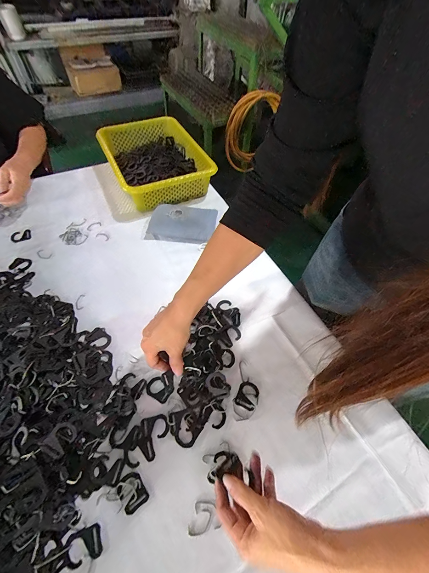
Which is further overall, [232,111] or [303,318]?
[232,111]

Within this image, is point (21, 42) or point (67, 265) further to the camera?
point (21, 42)

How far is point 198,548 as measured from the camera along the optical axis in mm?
336

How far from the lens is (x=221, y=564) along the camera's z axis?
1.077 feet

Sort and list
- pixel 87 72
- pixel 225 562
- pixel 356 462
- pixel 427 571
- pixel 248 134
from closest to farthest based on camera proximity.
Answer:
pixel 427 571 < pixel 225 562 < pixel 356 462 < pixel 248 134 < pixel 87 72

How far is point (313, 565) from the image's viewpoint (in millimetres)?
218

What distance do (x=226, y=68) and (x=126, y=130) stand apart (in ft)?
5.248

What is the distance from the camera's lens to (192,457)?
15.51 inches

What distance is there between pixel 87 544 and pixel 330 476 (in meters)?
0.343

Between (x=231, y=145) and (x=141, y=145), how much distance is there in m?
0.726

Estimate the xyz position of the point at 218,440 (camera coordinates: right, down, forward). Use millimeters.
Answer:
(7, 241, 408)

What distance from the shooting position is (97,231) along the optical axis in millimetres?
669

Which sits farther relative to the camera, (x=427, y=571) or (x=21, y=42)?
(x=21, y=42)

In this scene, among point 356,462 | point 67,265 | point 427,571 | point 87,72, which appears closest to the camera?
point 427,571

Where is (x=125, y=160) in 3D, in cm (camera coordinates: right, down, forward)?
(-28.2, -39.7, 82.4)

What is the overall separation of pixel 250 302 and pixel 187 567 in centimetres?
40.8

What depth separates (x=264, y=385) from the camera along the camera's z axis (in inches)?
18.14

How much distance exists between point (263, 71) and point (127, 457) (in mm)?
1524

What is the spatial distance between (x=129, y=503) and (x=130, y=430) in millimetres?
89

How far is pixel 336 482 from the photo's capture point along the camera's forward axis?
38.5cm

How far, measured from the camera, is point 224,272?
0.355m

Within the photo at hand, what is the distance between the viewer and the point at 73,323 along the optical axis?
502mm

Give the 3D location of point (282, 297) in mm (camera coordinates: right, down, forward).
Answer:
(148, 24, 569)
